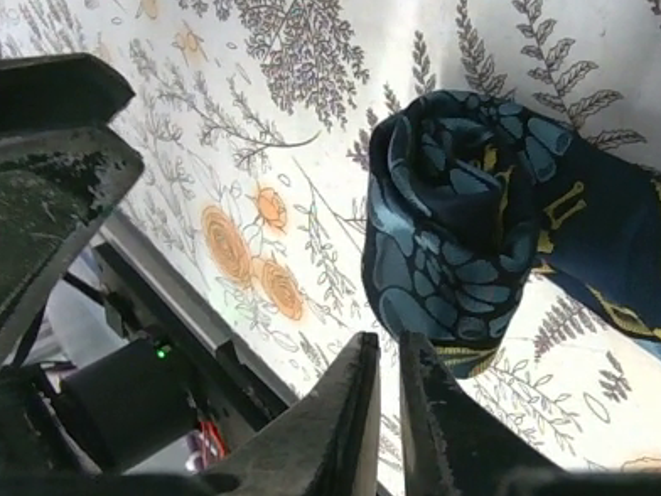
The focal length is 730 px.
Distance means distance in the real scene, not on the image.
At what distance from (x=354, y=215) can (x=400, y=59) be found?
6.1cm

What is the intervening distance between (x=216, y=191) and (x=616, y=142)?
0.644 ft

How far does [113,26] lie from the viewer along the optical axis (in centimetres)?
32.4

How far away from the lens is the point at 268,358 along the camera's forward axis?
0.344 metres

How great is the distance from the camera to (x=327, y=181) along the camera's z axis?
0.239m

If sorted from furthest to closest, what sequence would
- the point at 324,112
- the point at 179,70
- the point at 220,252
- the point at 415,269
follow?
1. the point at 220,252
2. the point at 179,70
3. the point at 324,112
4. the point at 415,269

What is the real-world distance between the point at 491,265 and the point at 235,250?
0.673 feet

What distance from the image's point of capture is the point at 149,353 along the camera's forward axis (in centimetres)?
41.7

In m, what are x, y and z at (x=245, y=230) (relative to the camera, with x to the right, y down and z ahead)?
(-0.034, -0.007, 0.306)

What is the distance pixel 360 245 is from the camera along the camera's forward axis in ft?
0.790

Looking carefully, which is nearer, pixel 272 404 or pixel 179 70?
pixel 179 70

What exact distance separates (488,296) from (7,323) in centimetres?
8.9

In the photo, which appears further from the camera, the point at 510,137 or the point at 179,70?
the point at 179,70

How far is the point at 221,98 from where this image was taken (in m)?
0.274

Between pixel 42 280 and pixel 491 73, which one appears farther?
pixel 491 73

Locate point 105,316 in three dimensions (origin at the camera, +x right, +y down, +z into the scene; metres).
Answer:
(-0.144, 0.044, 0.485)

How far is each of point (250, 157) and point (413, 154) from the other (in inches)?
5.55

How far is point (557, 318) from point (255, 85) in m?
0.130

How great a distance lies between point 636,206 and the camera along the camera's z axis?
0.450 ft

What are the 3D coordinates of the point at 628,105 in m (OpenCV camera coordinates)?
(0.059, -0.028, 0.141)

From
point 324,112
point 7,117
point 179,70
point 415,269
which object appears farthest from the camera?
point 179,70

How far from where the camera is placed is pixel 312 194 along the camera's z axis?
25.1cm

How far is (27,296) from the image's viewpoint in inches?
5.47
